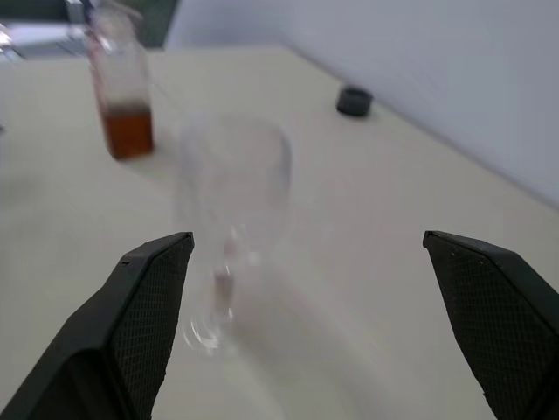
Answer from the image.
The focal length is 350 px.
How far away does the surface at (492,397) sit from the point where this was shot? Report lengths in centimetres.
Close to 7.3 cm.

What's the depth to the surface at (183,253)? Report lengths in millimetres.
97 mm.

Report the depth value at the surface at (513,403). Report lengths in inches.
2.6 in or so.

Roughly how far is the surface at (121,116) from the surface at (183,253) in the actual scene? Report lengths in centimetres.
It's about 37.0 cm.

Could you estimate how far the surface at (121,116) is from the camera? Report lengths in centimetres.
I'd say 41.0 cm.

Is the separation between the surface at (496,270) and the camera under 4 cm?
no

